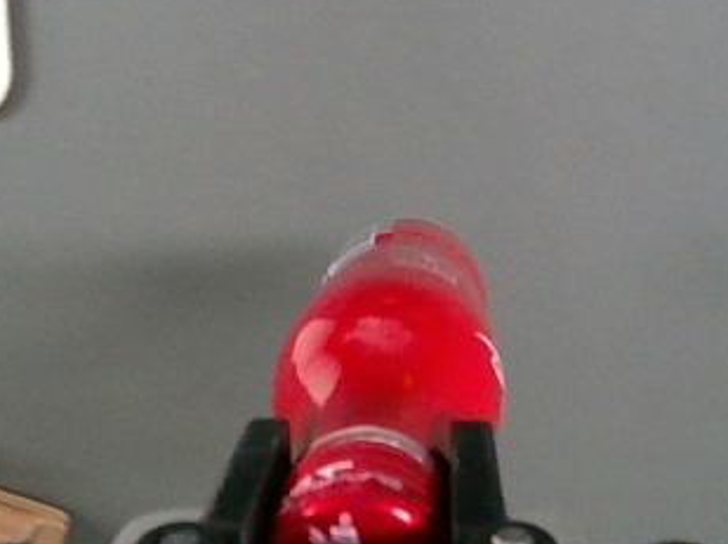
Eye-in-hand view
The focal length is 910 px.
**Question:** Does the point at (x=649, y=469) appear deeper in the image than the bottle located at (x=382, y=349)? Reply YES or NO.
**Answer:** YES

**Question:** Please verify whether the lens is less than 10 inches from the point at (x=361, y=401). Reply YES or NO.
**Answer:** YES

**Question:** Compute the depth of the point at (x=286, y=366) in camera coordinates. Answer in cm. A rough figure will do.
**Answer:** 18 centimeters

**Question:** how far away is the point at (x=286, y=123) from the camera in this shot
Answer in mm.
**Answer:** 565 millimeters

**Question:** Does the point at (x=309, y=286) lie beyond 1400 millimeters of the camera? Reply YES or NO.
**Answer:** NO

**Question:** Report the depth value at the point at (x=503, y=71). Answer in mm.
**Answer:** 546 millimeters

